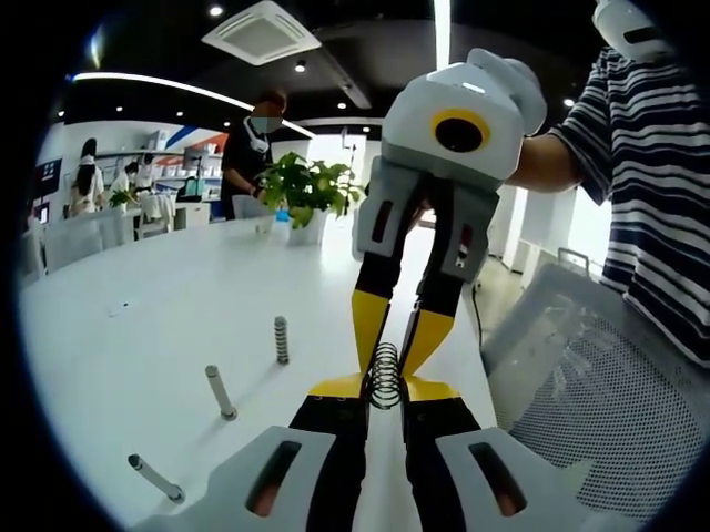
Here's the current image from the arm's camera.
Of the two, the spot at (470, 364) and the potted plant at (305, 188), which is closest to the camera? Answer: The spot at (470, 364) is in front.
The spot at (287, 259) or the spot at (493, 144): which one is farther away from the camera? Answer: The spot at (287, 259) sits farther back.
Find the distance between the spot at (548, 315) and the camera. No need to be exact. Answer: The camera is 25 centimeters from the spot at (548, 315).
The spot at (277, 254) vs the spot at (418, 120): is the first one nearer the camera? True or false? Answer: false
